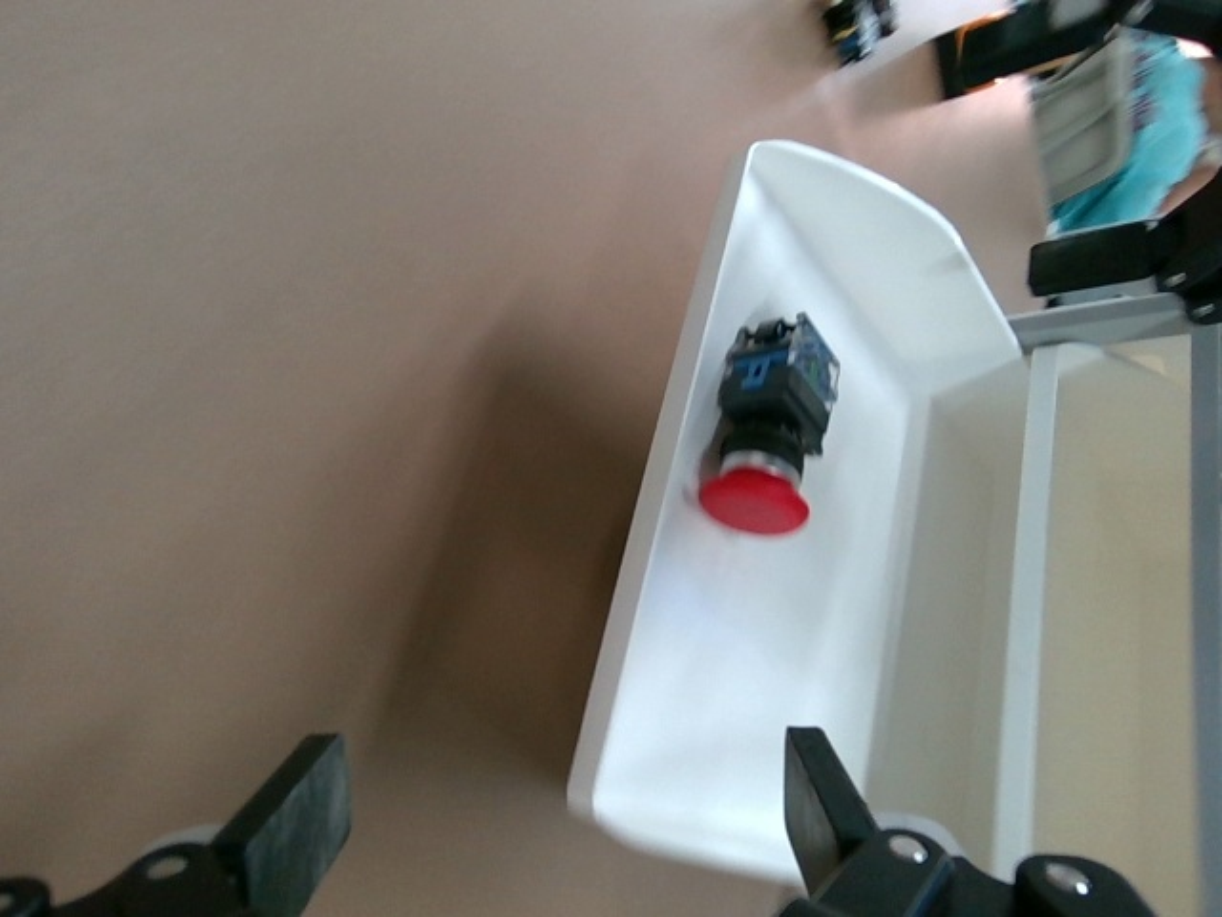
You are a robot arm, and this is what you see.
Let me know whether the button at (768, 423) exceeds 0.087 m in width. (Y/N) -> N
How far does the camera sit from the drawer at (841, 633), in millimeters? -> The depth is 349 mm.
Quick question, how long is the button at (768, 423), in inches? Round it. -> Around 3 in, longest side.
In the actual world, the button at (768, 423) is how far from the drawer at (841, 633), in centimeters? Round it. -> It's about 13 cm.
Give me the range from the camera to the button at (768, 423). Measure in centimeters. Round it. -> The depth is 28 cm.
